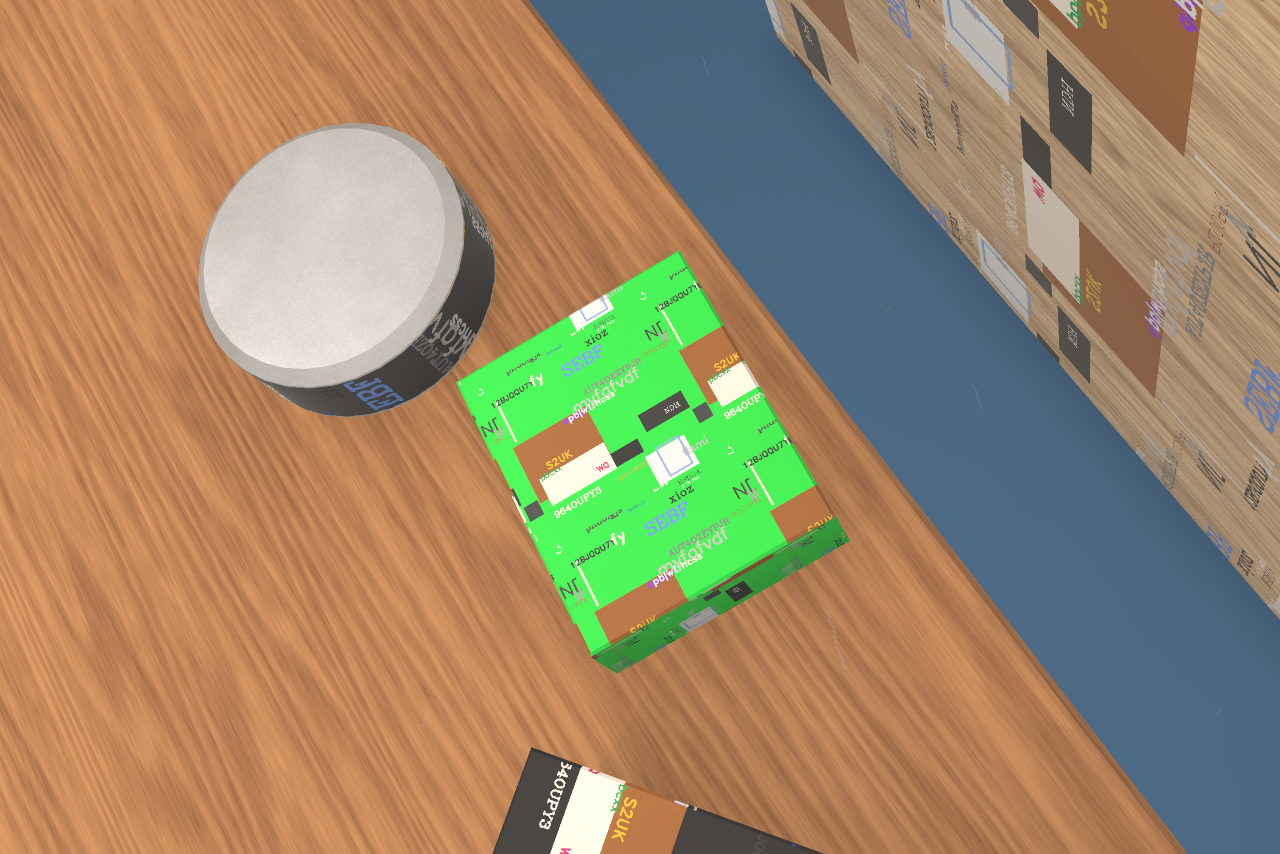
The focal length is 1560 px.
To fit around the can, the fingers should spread 0.087 m.
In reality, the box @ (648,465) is 0.073 m wide.
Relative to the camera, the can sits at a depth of 0.450 m.
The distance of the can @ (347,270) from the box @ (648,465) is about 0.109 m.
